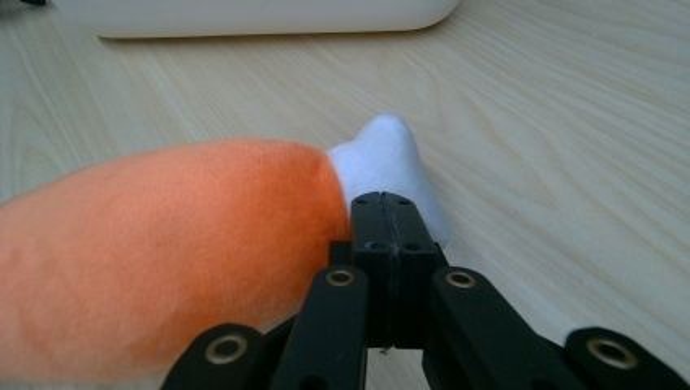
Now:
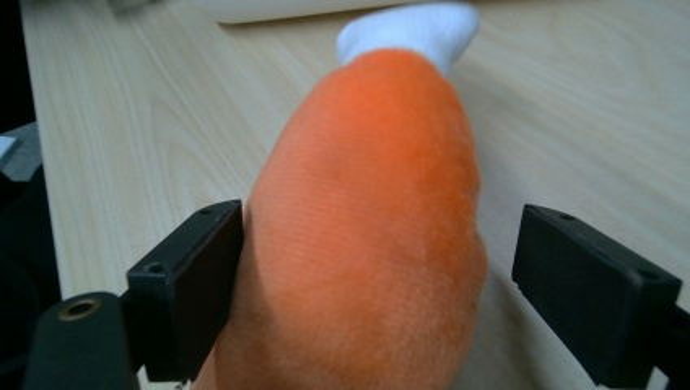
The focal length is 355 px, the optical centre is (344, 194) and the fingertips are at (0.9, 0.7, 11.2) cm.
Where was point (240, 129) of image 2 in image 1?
[101, 136]
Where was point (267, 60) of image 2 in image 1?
[139, 75]
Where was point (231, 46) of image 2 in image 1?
[108, 59]
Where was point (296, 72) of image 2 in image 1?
[164, 87]
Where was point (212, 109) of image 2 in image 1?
[77, 117]
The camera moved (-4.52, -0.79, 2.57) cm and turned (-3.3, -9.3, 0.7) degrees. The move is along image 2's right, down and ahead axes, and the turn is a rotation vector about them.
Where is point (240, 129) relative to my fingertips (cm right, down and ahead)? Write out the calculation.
Match in image 1: (101, 136)
Lens distortion: small
With the camera's turn undone = (101, 136) rotated by (3.3, 9.3, -0.7) degrees = (175, 123)
Disparity in x = 175 - 240 = -65 px
Pixels from centre = 175 - 344 = -169 px
Depth = (focal length × move right - pixels from centre × move ahead) / disparity = (355 × (-4.52) - (-169) × 2.57) / (-65) = (-1604.6 - (-434.33)) / (-65) = -1170.27 / (-65) = 18.0 cm
Right of the camera = (x - centre x) × depth / focal length = (240 - 344) × 18.0 / 355 = -5.3 cm
Down from the camera = (y - centre y) × depth / focal length = (129 - 194) × 18.0 / 355 = -3.3 cm
Offset = (right, down, depth) - fingertips = (-5.3, -3.3, 18.0) - (0.9, 0.7, 11.2) = (-6.2, -4.0, 6.8) cm
Between the fingers? no
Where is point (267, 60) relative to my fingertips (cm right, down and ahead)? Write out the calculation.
Match in image 1: (139, 75)
Lens distortion: small
With the camera's turn undone = (139, 75) rotated by (3.3, 9.3, -0.7) degrees = (205, 64)
Disparity in x = 205 - 267 = -62 px
Pixels from centre = 205 - 344 = -139 px
Depth = (focal length × move right - pixels from centre × move ahead) / disparity = (355 × (-4.52) - (-139) × 2.57) / (-62) = (-1604.6 - (-357.23)) / (-62) = -1247.37 / (-62) = 20.1 cm
Right of the camera = (x - centre x) × depth / focal length = (267 - 344) × 20.1 / 355 = -4.4 cm
Down from the camera = (y - centre y) × depth / focal length = (60 - 194) × 20.1 / 355 = -7.6 cm
Offset = (right, down, depth) - fingertips = (-4.4, -7.6, 20.1) - (0.9, 0.7, 11.2) = (-5.3, -8.3, 8.9) cm
Between the fingers? no
